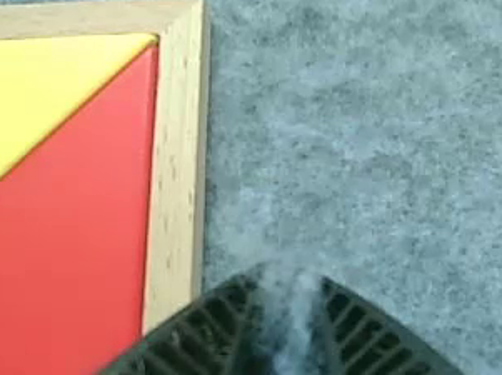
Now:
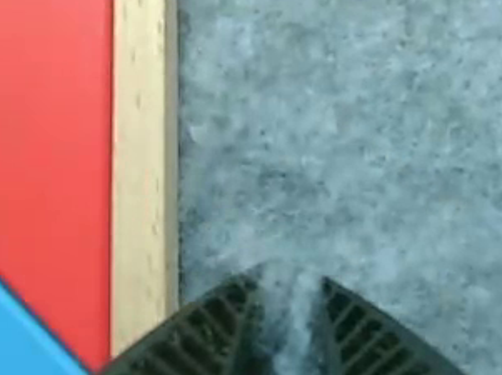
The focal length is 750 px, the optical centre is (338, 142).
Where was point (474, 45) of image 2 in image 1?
[469, 215]
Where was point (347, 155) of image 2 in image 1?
hidden
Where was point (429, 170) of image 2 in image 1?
[430, 330]
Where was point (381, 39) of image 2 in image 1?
[386, 208]
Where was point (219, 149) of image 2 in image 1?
hidden
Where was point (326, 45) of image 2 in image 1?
[337, 214]
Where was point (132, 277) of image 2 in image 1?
out of view
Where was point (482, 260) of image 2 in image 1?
out of view
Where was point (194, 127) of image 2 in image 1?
hidden
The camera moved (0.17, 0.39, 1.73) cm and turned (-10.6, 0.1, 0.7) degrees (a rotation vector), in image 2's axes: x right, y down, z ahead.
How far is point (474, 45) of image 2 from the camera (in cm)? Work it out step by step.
Same point in image 1: (469, 215)
Lens distortion: small
With the camera's turn undone = (469, 215) rotated by (10.6, -0.1, -0.7) degrees = (468, 74)
Parallax in y = 74 - 45 = 29 px
Pixels from centre = 74 - 142 = -68 px
Depth = (focal length · move down - pixels from centre · move ahead) / parallax = (750 · 0.39 - (-68) · 1.73) / 29 = (292.5 - (-117.64)) / 29 = 410.14 / 29 = 14.1 cm
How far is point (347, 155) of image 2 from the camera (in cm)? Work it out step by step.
Same point in image 1: hidden, so can't triangulate
Depth by eye ≈ 14.0 cm
